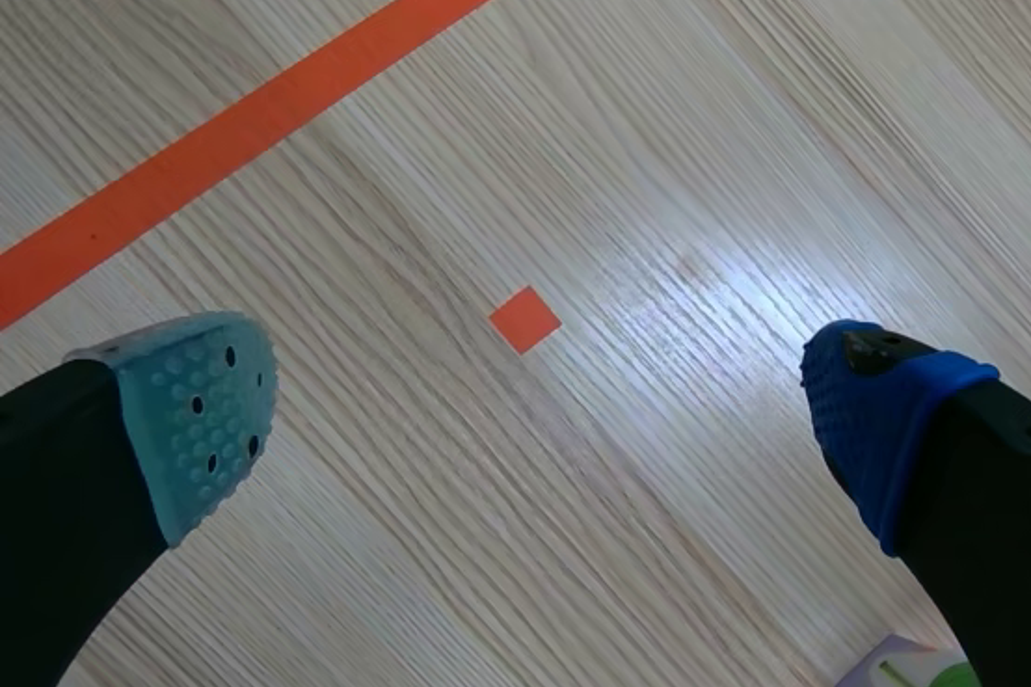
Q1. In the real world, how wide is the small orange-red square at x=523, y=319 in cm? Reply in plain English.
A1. The real-world width of the small orange-red square at x=523, y=319 is close to 2.0 centimetres.

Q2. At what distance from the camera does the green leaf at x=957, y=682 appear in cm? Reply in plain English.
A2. The green leaf at x=957, y=682 is at a depth of 24.4 centimetres.

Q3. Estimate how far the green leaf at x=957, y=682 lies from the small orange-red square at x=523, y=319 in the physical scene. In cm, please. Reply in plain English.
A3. The small orange-red square at x=523, y=319 and the green leaf at x=957, y=682 sit about 19.6 centimetres from each other.

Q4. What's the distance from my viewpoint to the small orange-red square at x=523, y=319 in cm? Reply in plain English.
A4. The small orange-red square at x=523, y=319 appears at a camera distance of 27.2 centimetres.

